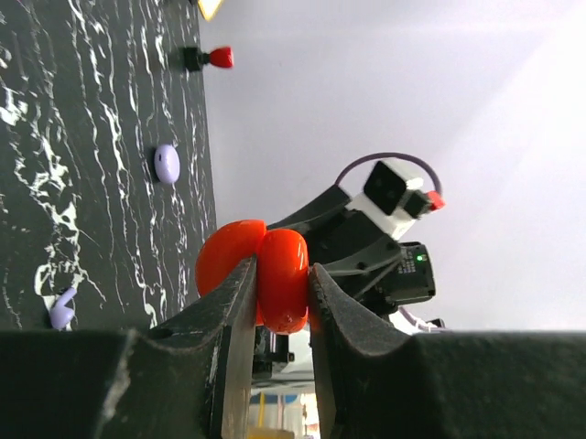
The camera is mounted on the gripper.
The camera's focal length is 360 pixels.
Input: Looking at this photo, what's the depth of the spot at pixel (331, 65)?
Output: 734 millimetres.
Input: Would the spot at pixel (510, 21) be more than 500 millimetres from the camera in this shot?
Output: Yes.
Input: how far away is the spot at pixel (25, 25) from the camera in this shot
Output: 234 millimetres.
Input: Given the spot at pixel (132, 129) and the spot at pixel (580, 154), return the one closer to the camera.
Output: The spot at pixel (132, 129).
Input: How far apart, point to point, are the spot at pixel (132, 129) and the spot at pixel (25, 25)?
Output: 154 millimetres.
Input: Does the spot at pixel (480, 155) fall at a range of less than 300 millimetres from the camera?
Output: No.
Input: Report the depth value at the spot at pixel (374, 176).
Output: 341 millimetres.
